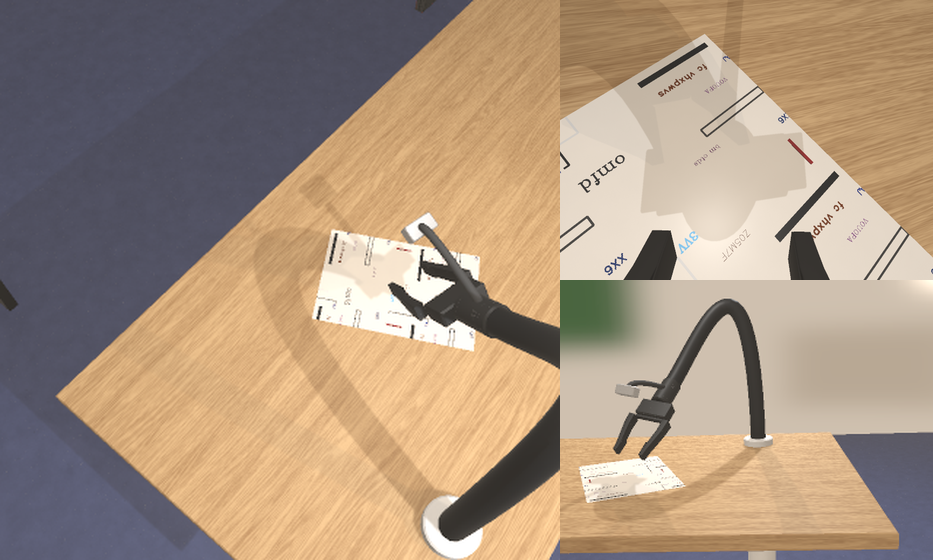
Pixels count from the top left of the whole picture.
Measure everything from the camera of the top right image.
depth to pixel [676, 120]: 8.2 in
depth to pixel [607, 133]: 7.7 in
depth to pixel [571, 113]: 7.8 in
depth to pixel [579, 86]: 8.1 in
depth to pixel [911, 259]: 7.6 in
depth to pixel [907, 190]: 8.5 in
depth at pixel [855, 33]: 10.8 in
